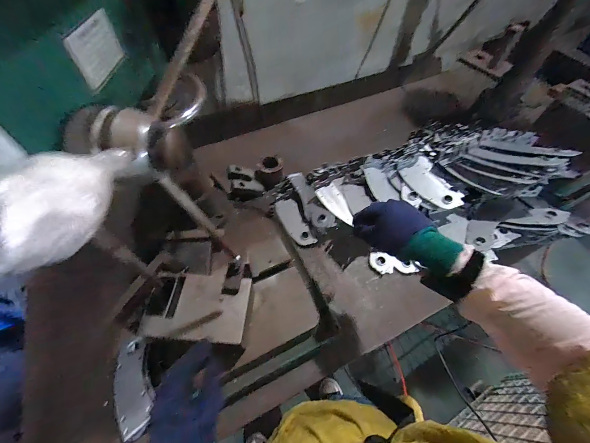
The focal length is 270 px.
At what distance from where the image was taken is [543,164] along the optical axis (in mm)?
600

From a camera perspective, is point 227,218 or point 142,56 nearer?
point 142,56

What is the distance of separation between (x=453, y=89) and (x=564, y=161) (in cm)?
80.8

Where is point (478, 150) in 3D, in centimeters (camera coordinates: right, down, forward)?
(45.0, -17.5, 65.6)

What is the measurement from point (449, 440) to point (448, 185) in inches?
23.74

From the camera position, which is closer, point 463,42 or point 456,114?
point 456,114

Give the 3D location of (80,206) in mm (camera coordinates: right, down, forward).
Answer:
(-84, -6, 104)

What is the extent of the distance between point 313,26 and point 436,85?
0.692m

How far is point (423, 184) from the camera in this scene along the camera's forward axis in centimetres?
72.3

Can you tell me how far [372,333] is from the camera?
0.624 metres

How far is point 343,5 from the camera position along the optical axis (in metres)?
1.253

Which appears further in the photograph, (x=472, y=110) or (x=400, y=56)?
(x=400, y=56)

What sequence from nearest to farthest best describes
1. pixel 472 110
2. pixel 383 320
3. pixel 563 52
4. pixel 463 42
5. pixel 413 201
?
1. pixel 383 320
2. pixel 413 201
3. pixel 472 110
4. pixel 563 52
5. pixel 463 42

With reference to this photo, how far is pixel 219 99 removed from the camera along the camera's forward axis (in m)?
1.189

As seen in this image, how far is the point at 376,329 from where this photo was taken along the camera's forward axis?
630 millimetres

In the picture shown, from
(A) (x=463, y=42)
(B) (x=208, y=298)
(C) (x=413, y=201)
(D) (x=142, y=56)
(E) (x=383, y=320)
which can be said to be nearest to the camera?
(D) (x=142, y=56)

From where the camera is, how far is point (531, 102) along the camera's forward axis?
0.889m

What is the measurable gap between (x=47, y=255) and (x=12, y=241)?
15 mm

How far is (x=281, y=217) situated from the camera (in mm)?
779

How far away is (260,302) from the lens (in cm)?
57.1

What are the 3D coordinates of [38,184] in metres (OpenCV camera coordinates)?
(-0.088, -0.013, 0.092)

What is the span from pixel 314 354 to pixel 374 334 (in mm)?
156

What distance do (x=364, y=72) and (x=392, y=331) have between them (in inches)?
54.07
